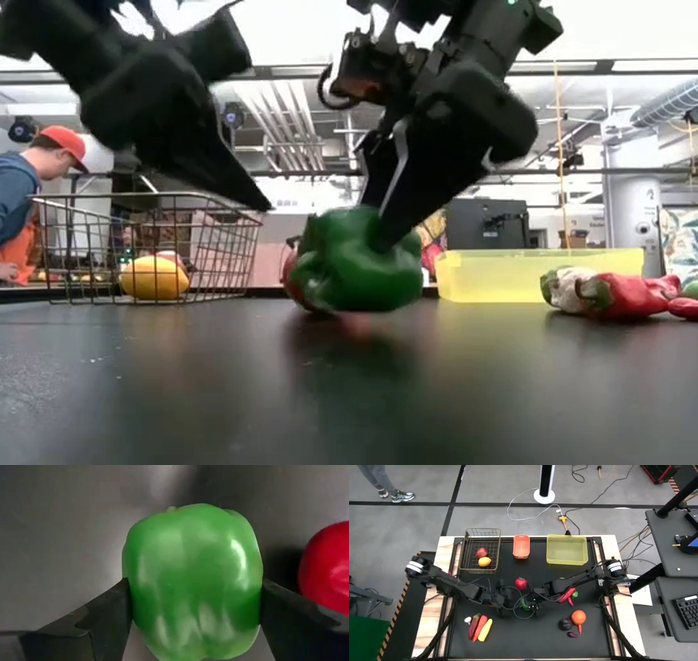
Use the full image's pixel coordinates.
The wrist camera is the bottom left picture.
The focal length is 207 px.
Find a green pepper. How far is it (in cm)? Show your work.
Location: (193, 584)
Endpoints: (178, 508), (212, 658)
Apparent size = √((212 − 178)² + (658 − 508)²) = 154 px
Real size ≈ 6.8 cm
Distance = focal length × real size / apparent size = 207 × 6.8 / 154 = 9.1 cm
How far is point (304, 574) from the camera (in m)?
0.14
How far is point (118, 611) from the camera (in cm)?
8.0
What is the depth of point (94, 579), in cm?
15.1
